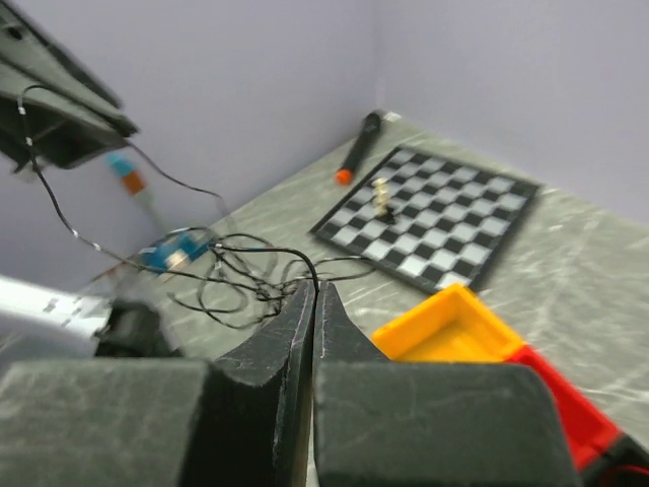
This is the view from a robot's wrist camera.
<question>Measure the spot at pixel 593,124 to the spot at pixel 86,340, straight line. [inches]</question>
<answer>about 32.0 in</answer>
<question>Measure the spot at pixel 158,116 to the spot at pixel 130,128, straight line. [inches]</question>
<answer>about 22.6 in</answer>
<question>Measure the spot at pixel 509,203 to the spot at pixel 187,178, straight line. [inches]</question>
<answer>about 24.7 in</answer>
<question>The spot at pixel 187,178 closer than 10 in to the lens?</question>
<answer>no</answer>
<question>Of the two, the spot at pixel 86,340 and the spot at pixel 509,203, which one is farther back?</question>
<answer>the spot at pixel 509,203</answer>
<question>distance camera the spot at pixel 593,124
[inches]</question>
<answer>about 25.0 in</answer>
